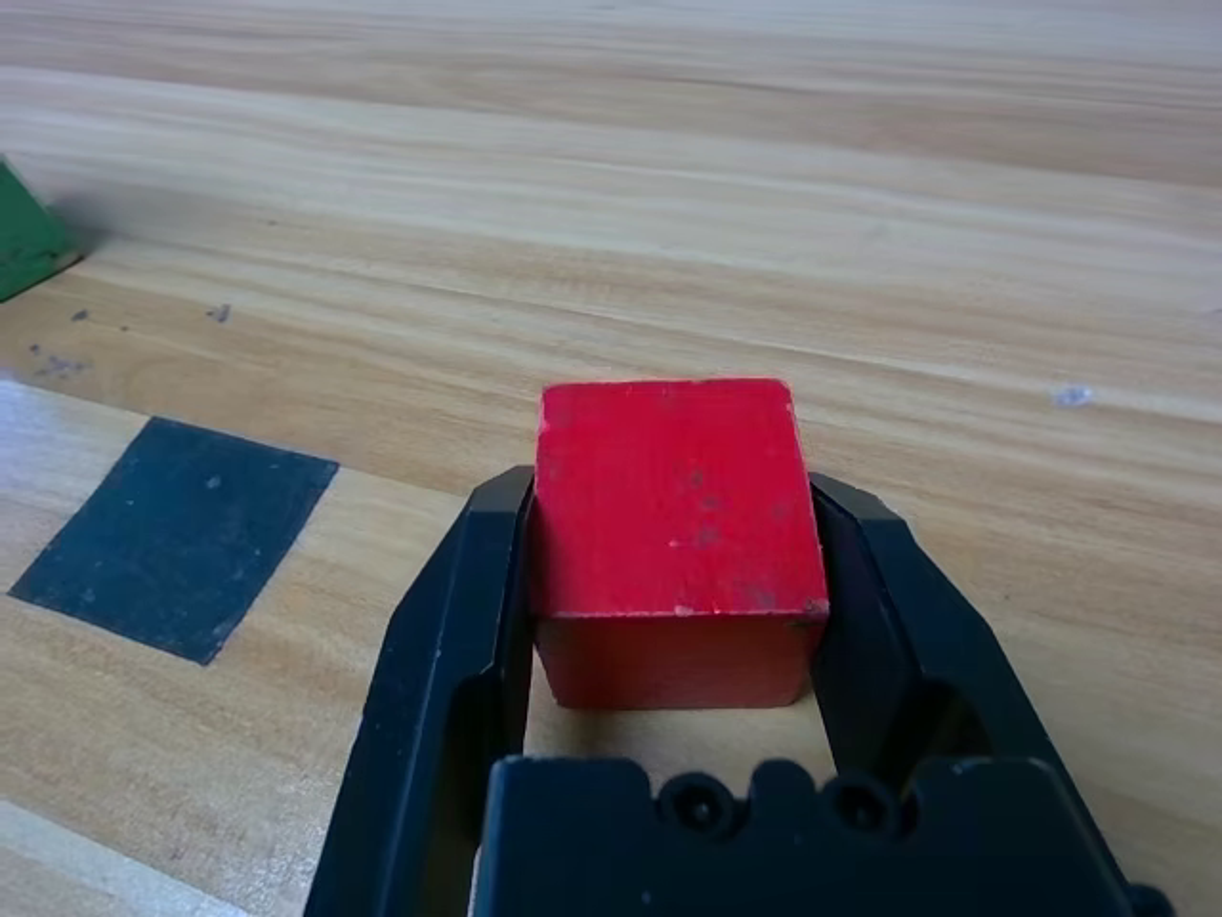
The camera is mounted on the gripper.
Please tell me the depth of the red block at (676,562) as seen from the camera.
Roughly 0.105 m
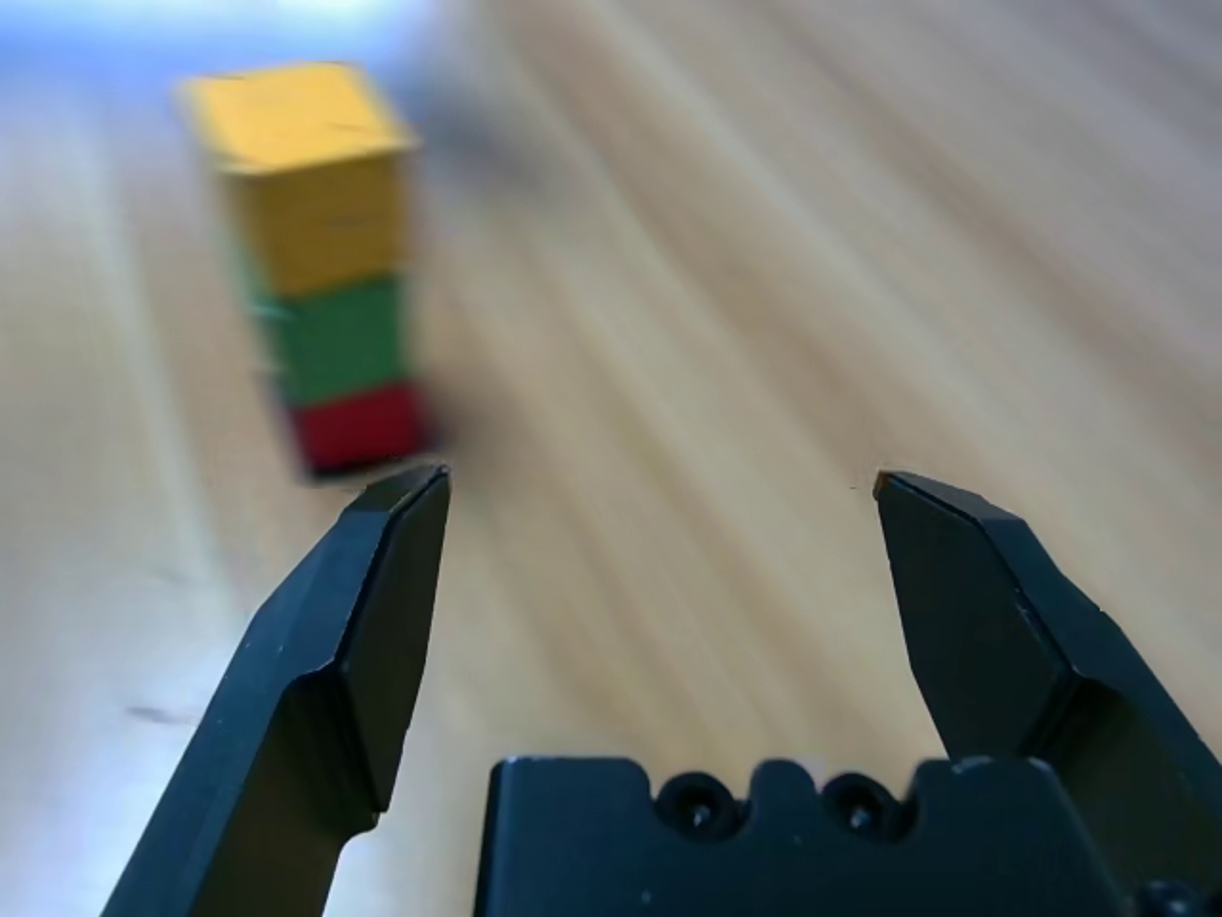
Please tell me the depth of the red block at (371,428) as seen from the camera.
Roughly 0.244 m
